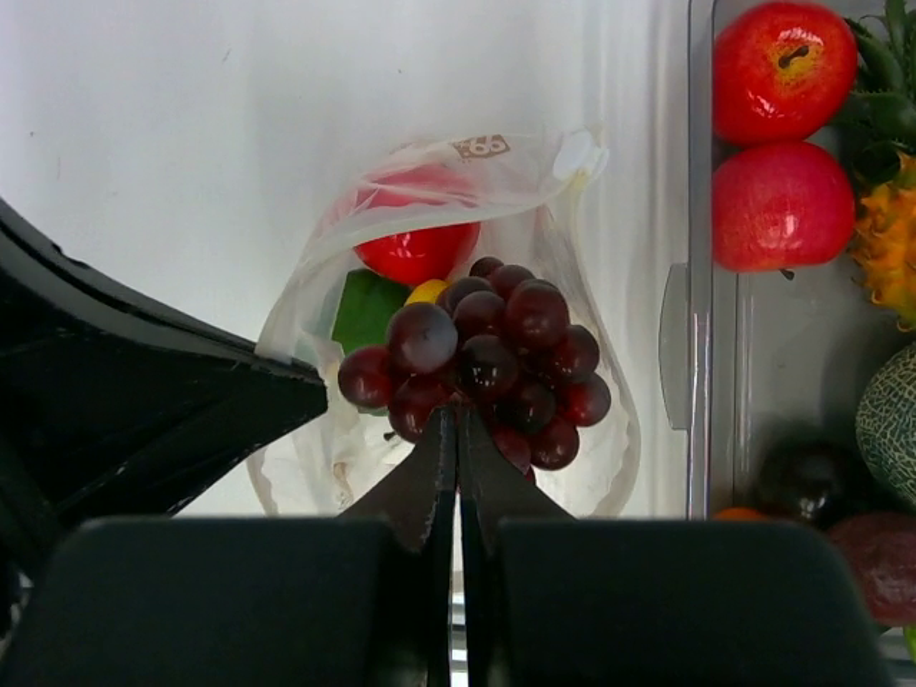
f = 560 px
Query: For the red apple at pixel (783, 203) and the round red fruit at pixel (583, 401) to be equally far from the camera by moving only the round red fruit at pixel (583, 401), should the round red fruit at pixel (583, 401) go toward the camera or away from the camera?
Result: away from the camera
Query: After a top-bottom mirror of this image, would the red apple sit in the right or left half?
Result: right
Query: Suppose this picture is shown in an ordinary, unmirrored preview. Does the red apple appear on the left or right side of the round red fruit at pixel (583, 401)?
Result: right
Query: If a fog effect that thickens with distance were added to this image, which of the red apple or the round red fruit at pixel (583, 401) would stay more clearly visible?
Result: the round red fruit
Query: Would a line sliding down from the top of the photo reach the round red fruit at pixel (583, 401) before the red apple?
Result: no
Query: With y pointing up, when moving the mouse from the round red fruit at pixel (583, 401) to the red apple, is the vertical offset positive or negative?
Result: positive
